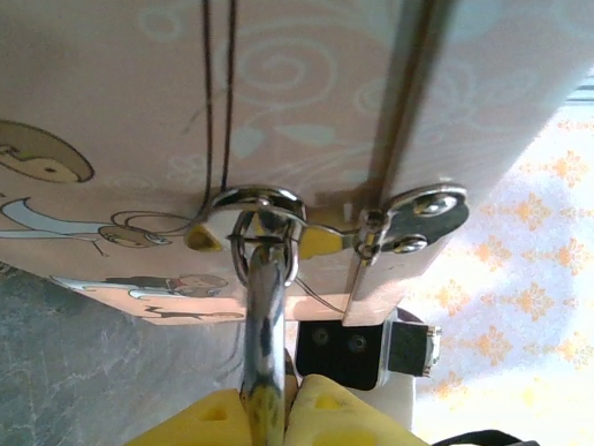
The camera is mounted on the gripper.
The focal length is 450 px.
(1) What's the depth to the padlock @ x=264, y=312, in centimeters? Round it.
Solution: 6
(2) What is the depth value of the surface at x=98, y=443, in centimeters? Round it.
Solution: 16
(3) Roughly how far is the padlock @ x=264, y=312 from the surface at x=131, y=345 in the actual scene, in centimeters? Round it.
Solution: 15
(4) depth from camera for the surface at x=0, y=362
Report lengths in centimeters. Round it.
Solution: 11
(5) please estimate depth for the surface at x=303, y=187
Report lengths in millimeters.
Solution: 66
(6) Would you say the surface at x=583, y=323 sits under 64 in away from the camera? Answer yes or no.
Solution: Yes
